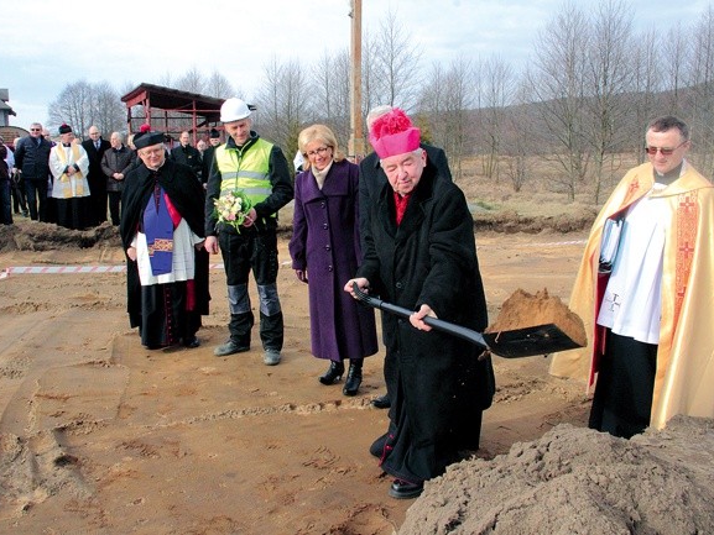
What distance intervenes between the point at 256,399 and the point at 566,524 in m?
3.38

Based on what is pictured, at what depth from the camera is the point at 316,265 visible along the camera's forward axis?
5.41 m

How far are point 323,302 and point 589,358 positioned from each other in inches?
77.1

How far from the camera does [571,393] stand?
5.39 metres

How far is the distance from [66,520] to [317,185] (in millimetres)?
2822

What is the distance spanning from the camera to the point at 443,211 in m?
3.54

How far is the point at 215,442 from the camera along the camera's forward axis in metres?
4.49

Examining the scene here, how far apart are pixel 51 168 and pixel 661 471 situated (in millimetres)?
12658

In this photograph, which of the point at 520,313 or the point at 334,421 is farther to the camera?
the point at 334,421

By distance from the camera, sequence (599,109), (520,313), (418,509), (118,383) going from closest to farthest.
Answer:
(418,509), (520,313), (118,383), (599,109)

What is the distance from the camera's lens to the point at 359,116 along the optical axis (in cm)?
1408

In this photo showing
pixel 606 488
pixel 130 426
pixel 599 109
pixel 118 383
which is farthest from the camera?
pixel 599 109

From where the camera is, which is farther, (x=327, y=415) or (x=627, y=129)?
(x=627, y=129)

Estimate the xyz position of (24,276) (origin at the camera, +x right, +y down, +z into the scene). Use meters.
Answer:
(-4.77, 0.12, 10.05)

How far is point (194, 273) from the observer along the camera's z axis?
6569mm

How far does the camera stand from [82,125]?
68003 mm

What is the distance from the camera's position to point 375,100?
2517 centimetres

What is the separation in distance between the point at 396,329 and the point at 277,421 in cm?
145

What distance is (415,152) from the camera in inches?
137

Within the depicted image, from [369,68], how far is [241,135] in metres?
20.2

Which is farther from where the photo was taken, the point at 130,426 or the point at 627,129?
the point at 627,129

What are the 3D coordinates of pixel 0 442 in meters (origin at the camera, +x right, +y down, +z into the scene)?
(-2.20, 1.09, 4.34)

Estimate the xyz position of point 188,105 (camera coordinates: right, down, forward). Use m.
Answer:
(-5.90, -5.68, 24.69)
